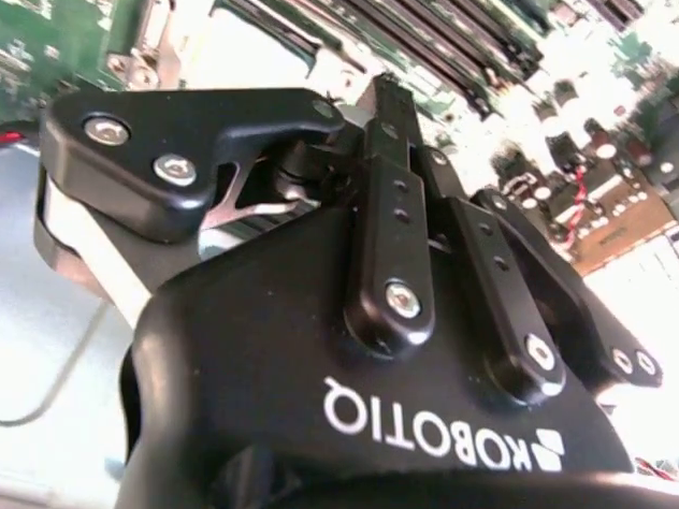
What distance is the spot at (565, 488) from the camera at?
About 65 mm from the camera.
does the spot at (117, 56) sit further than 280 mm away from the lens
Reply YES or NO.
NO
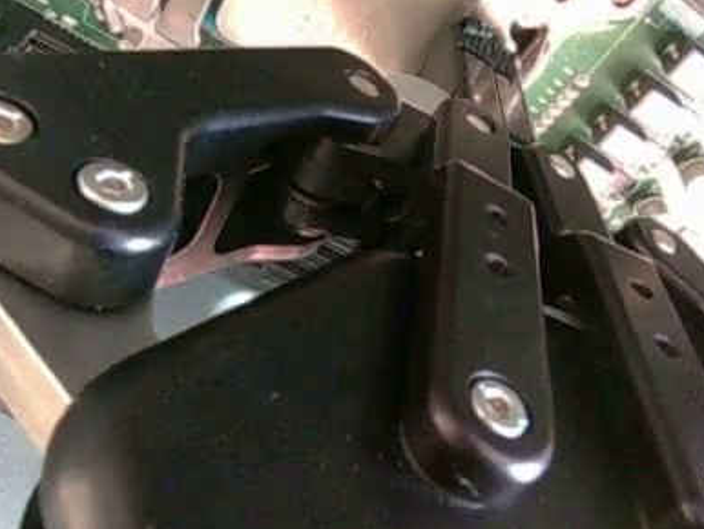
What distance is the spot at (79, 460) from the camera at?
About 64 mm from the camera.
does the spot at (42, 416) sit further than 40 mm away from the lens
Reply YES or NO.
YES
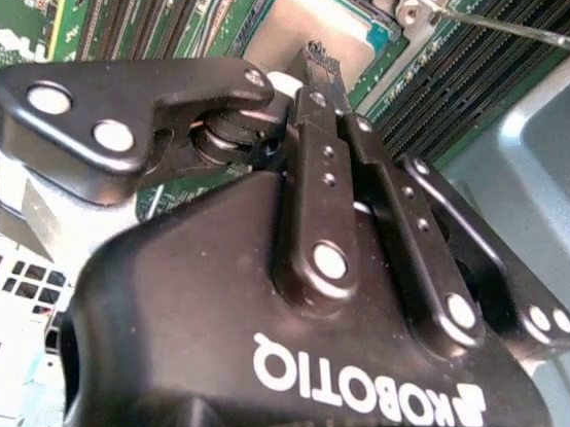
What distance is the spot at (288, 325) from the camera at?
About 67 mm from the camera.
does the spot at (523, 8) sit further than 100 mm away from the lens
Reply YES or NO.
YES
